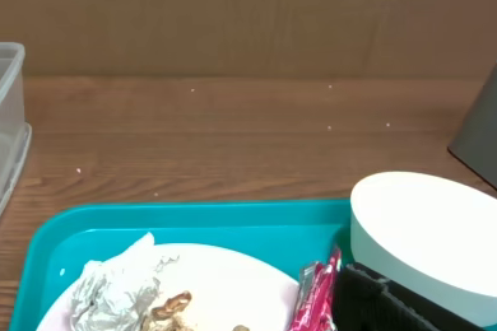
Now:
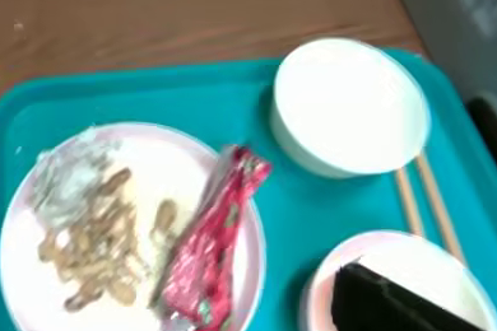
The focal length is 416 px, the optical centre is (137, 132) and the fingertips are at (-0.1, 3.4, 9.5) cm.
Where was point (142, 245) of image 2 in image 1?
out of view
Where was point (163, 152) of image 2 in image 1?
[233, 274]
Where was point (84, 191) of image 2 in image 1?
[136, 302]
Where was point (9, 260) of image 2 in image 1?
out of view
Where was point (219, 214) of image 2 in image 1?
[313, 327]
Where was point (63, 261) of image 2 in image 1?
out of view
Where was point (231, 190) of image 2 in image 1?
[322, 300]
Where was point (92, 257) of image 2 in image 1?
out of view
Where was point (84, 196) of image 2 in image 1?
[135, 308]
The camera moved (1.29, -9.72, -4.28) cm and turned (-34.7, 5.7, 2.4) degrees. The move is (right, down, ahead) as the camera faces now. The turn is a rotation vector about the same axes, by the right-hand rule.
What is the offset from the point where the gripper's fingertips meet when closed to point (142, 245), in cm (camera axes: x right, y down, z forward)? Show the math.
Match in image 1: out of view, so can't triangulate
Depth ≈ 29.2 cm
Right of the camera = (x − centre x) × depth ÷ focal length = (142 − 137) × 29.2 ÷ 416 = 0.4 cm
Down from the camera = (y − centre y) × depth ÷ focal length = (245 − 132) × 29.2 ÷ 416 = 7.9 cm
Offset = (right, down, depth) − fingertips = (0.4, 7.9, 29.2) − (-0.1, 3.4, 9.5) = (0.5, 4.5, 19.7) cm
Between the fingers? no
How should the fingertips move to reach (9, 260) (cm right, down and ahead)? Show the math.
Match in image 1: out of view, so can't triangulate
Depth ≈ 28.7 cm
Right of the camera = (x − centre x) × depth ÷ focal length = (9 − 137) × 28.7 ÷ 416 = -8.8 cm
Down from the camera = (y − centre y) × depth ÷ focal length = (260 − 132) × 28.7 ÷ 416 = 8.8 cm
Offset = (right, down, depth) − fingertips = (-8.8, 8.8, 28.7) − (-0.1, 3.4, 9.5) = (-8.7, 5.4, 19.2) cm
Between the fingers? no
